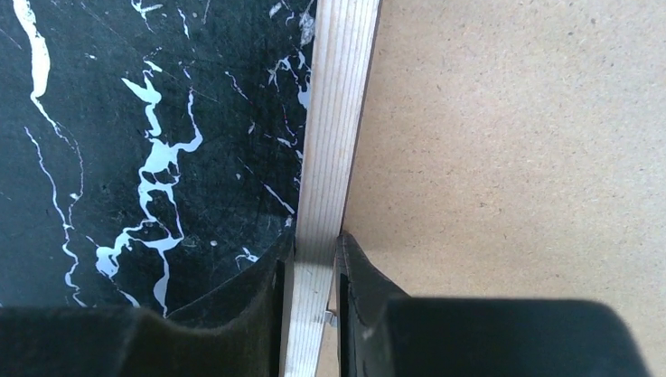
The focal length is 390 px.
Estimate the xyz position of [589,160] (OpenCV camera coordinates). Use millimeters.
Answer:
(87, -10, 132)

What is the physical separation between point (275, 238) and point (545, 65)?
11.9 cm

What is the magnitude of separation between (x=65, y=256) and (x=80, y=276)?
1.3 cm

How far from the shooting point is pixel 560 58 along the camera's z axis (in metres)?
0.116

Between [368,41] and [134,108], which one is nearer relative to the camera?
[368,41]

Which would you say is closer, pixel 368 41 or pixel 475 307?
pixel 475 307

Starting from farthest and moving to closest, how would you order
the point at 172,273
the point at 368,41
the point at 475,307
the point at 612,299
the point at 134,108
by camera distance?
the point at 172,273 > the point at 612,299 > the point at 134,108 > the point at 368,41 > the point at 475,307

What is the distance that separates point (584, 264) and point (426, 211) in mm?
69

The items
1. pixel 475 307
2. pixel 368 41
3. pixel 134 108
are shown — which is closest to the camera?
pixel 475 307

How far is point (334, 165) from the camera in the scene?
0.443 ft

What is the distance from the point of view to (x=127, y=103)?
14.1 cm

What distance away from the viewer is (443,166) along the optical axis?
0.456ft

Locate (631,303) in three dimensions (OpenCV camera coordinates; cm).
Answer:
(12.7, 4.9, 16.3)

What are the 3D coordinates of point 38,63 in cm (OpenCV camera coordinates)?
(-10.2, -4.3, 13.5)

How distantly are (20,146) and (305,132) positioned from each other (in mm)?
117

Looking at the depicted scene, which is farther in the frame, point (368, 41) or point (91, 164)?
point (91, 164)

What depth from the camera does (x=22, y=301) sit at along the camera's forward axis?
211 millimetres

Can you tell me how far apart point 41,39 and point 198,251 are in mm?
99

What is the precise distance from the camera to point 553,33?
0.113 metres

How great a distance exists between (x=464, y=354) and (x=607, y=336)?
0.54 inches

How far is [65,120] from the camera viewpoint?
0.481 ft

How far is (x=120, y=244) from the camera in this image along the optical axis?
18.0 cm

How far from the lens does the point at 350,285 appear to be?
0.305 ft
